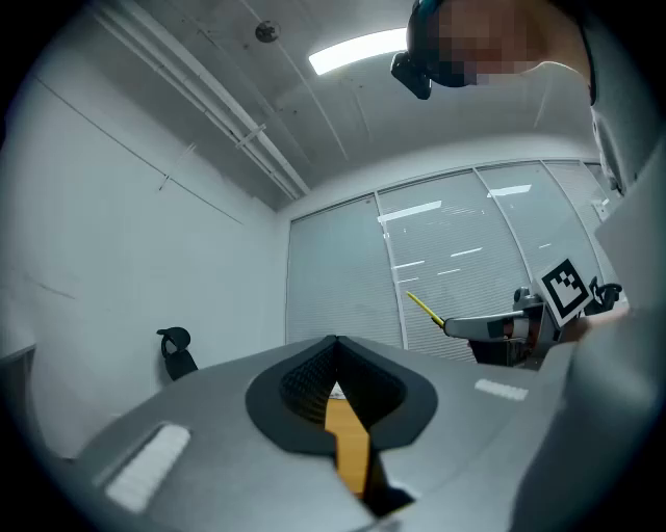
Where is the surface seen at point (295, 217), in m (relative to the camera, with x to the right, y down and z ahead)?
(-0.461, -0.564, 1.790)

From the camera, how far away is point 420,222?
119.6 cm

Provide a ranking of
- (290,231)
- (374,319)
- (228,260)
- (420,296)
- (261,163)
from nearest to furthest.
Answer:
(420,296), (374,319), (228,260), (261,163), (290,231)

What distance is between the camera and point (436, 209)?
1.170m

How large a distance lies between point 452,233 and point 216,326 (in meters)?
2.020

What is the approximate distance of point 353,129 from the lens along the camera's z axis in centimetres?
173.2

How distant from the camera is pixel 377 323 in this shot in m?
1.117

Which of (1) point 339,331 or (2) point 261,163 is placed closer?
(1) point 339,331

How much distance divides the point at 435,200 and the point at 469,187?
1.267 ft

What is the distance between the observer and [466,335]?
0.151 metres

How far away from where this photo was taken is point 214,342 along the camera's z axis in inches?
38.89

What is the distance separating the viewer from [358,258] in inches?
52.91

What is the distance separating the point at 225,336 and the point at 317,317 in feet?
2.651

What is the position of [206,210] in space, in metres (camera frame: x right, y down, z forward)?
(-1.115, -0.480, 1.114)

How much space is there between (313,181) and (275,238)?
895 millimetres

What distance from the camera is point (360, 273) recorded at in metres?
1.294

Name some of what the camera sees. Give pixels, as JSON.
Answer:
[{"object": "knife", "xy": [425, 309]}]

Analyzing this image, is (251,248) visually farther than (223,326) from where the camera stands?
Yes
